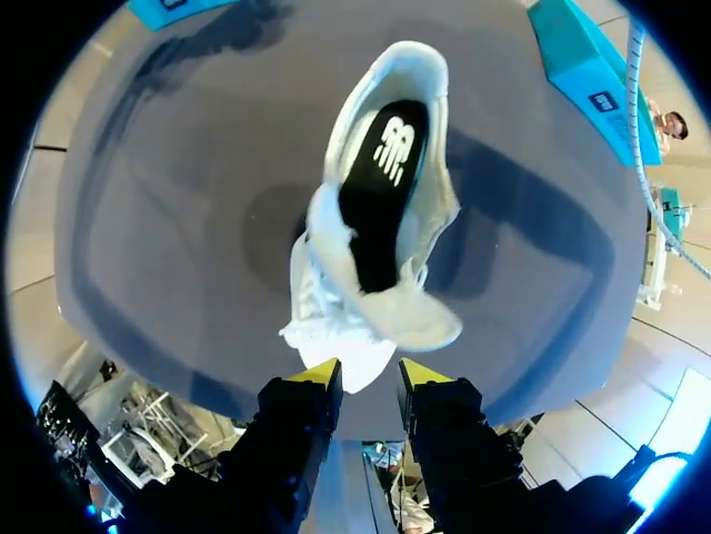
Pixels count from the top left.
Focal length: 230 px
<question>How far does the camera sit from pixel <421, 246> in centimeters? Tell me briefly.</question>
<answer>Approximately 13.1 cm.</answer>
<question>How much distance separates the camera from pixel <193, 238> in centimeters? Tell me briefly.</question>
<answer>I'd estimate 19.9 cm.</answer>
<question>Pixel <270, 146> vs pixel <540, 251>: is the first one farther from the camera? (yes/no)</question>
<answer>no</answer>
<question>What's the camera's distance to pixel <341, 107> in centimeters? Tell me briefly.</question>
<answer>I'd estimate 19.6 cm.</answer>
